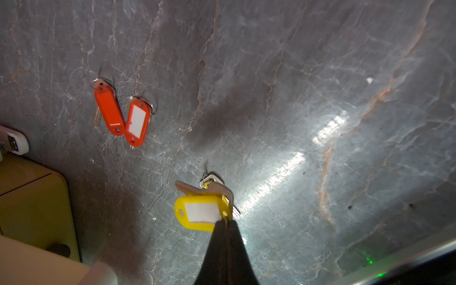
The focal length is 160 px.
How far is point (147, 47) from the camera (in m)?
0.138
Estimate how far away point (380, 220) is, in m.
0.135
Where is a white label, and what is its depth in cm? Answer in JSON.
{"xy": [135, 128], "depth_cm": 16.2}
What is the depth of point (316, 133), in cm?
12.6
